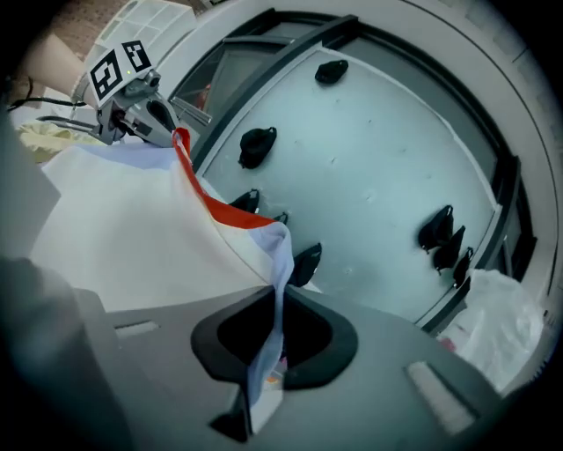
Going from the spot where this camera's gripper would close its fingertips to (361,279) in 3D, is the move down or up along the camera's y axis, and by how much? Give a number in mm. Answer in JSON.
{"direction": "down", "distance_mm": 231}

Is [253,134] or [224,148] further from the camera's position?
[224,148]

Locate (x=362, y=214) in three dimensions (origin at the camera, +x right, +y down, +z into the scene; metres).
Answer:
(0.367, -0.022, 0.524)

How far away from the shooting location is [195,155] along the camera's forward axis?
0.640m

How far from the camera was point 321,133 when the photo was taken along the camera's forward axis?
549mm

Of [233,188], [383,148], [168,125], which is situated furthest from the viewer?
[233,188]

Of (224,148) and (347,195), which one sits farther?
(224,148)

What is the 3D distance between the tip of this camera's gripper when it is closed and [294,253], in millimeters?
539

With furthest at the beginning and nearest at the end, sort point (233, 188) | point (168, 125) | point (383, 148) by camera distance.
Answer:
point (233, 188) → point (383, 148) → point (168, 125)

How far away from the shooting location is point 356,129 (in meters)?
0.498

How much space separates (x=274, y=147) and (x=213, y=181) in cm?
41.7

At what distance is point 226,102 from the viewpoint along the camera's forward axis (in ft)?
1.867

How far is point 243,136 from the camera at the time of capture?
559 millimetres

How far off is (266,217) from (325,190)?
300mm

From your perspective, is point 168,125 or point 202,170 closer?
point 168,125

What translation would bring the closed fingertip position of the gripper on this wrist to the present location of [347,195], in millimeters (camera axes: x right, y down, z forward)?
(306, -155, 433)

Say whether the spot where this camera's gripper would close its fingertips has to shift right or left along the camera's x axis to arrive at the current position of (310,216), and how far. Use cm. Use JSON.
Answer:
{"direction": "right", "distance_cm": 15.4}

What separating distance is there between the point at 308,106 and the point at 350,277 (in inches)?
34.24

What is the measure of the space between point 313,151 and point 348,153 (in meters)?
0.160

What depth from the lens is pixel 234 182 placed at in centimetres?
70.0

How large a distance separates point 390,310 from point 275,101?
1.284m

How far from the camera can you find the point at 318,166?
56.7cm

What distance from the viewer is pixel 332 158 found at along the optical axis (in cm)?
54.5

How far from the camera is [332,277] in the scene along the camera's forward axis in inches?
22.87

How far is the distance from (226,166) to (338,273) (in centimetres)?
81.9

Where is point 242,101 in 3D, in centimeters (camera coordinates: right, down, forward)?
(-19.6, -64.2, 57.5)

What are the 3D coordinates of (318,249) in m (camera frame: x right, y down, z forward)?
(0.176, 0.135, 0.574)
